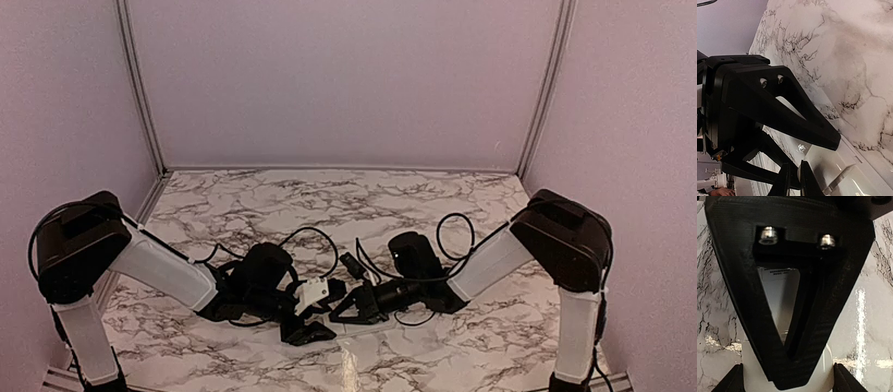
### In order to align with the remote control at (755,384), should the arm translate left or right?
left

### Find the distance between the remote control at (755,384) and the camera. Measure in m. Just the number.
0.085

